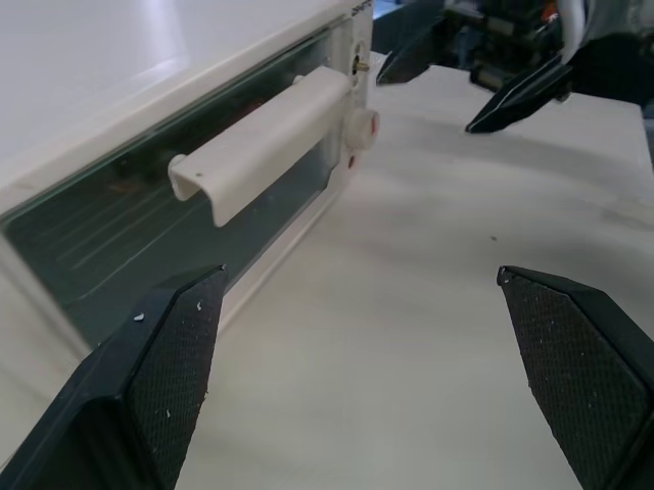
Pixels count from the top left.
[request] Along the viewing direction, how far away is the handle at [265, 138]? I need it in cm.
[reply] The depth is 20.5 centimetres.
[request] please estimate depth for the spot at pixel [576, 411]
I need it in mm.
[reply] It's roughly 73 millimetres from the lens.
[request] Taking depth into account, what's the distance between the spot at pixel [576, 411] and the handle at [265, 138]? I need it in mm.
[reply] Straight line: 175 millimetres.
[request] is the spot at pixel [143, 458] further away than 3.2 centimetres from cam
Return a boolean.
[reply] True
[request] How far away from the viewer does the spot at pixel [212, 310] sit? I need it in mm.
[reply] I'd estimate 93 millimetres.
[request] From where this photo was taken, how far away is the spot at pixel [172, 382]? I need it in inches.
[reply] Estimated at 2.8 inches.
